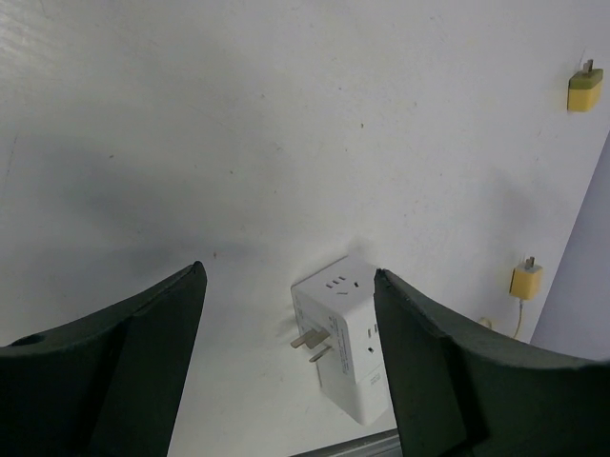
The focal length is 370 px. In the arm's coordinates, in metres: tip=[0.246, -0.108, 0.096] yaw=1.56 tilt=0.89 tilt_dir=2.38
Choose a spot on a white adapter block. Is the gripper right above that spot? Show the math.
White adapter block: pixel (334, 300)
Going straight down, the gripper lands at: (195, 228)
Offset right in the picture ≈ 0.075 m
Offset up in the picture ≈ -0.052 m
Picture right, in the arm's axes = (cos(yaw), sin(yaw)) = (cos(1.56), sin(1.56)) = (0.011, 1.000)
Picture up, in the arm's axes = (-sin(yaw), cos(yaw)) = (-1.000, 0.011)
Move = offset right × picture right + offset up × picture up = 0.075 × (0.011, 1.000) + (-0.052) × (-1.000, 0.011) = (0.053, 0.074) m
Target = tip + move = (0.246, -0.108) + (0.053, 0.074) = (0.299, -0.034) m
Length of the move = √(0.053² + 0.074²) = 0.091 m
Lined up (within 0.02 m)? 0.091 ≥ 0.02, so no
